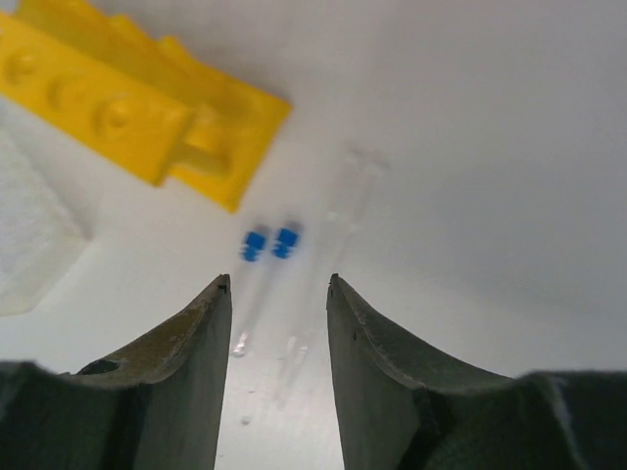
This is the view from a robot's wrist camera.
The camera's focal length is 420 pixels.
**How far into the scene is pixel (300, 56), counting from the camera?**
26.5 cm.

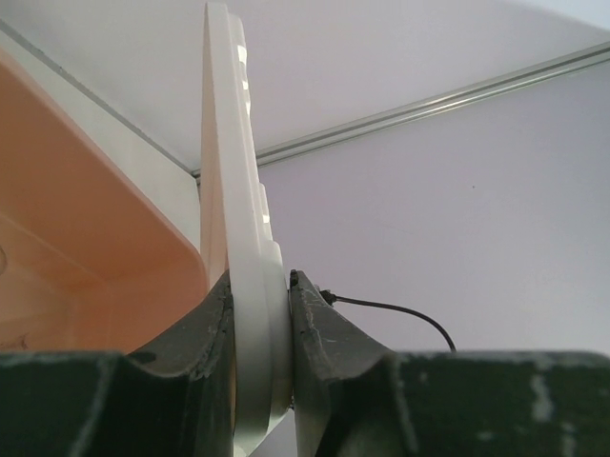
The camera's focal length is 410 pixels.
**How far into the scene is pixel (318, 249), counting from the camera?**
87.1 cm.

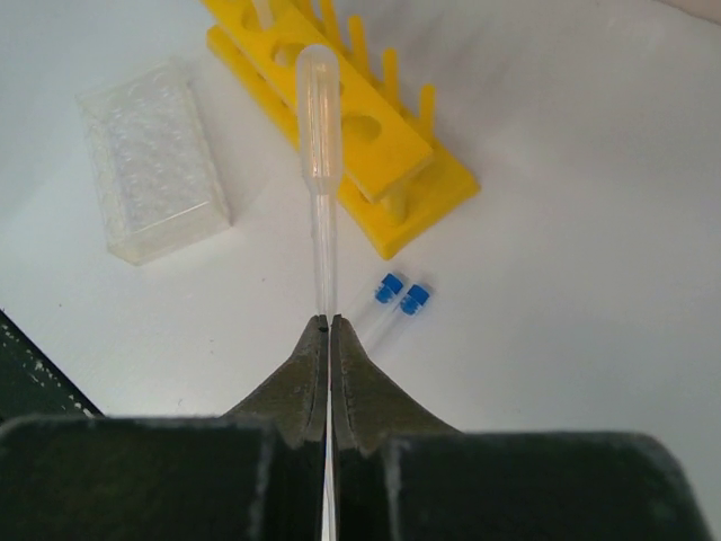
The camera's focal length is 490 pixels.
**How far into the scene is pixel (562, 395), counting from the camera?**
28.3 cm.

